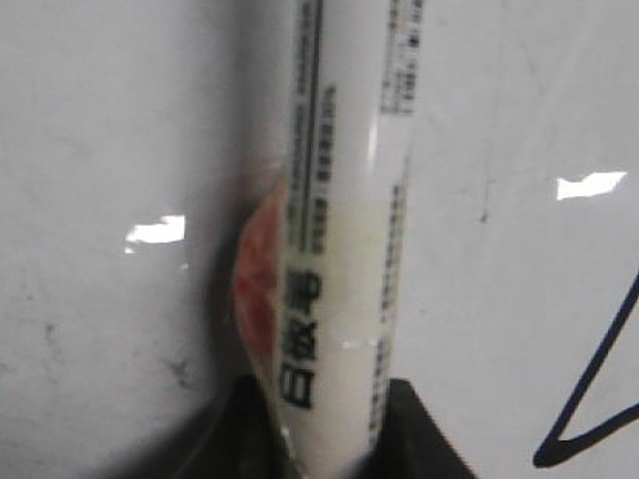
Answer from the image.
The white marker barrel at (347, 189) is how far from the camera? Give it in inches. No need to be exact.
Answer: About 4 inches
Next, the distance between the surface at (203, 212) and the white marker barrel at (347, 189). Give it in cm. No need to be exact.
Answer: About 2 centimeters
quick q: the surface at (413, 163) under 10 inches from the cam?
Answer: Yes
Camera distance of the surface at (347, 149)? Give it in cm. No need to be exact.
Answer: About 10 centimeters
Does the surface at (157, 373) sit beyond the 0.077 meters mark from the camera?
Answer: Yes
